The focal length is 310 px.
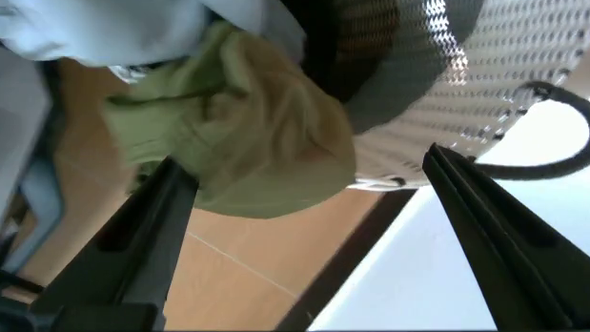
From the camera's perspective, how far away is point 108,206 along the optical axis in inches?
23.12

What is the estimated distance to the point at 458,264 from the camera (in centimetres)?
67.2

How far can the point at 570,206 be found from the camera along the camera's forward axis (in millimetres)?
591

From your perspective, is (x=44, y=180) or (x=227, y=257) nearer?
(x=44, y=180)

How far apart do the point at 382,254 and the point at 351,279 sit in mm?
102

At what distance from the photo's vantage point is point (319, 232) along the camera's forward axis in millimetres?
783

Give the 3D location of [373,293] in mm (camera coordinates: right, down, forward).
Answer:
(191, 310, 754)

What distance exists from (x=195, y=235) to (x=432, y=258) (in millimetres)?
534

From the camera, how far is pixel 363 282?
2.563 feet

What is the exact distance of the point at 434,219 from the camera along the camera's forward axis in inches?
29.89

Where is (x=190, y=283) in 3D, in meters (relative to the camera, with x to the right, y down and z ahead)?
(-0.233, 0.263, 0.690)

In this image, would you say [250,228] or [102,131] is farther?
[250,228]

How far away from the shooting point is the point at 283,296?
0.805 m

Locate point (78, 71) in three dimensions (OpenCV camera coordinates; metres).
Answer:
(-0.357, -0.157, 0.509)

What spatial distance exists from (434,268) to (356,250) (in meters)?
0.196

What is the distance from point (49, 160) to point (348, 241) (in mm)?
673

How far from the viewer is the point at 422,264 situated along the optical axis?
0.720 metres

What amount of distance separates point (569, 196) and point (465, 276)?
249 millimetres

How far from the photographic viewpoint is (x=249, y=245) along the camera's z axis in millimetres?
720

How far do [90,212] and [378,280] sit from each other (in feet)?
2.142
